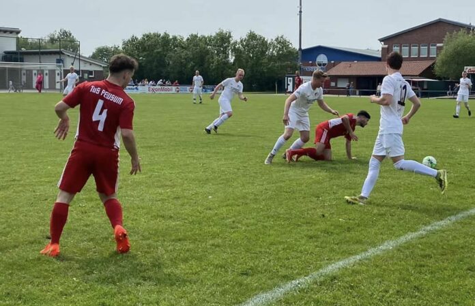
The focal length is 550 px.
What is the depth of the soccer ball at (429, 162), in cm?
896.1
